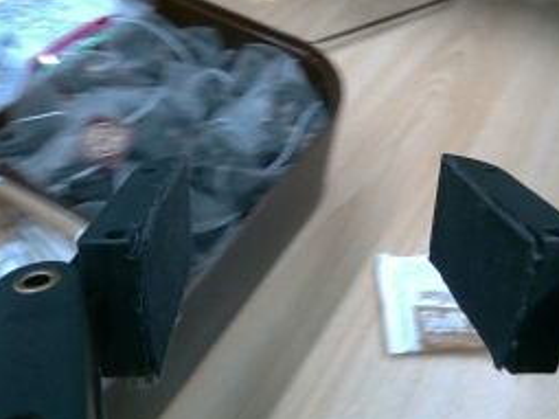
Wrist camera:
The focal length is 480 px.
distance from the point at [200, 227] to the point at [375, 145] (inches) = 5.5
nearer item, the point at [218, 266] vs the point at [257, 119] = point at [218, 266]
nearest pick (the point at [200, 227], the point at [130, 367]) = point at [130, 367]
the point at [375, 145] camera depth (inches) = 10.7
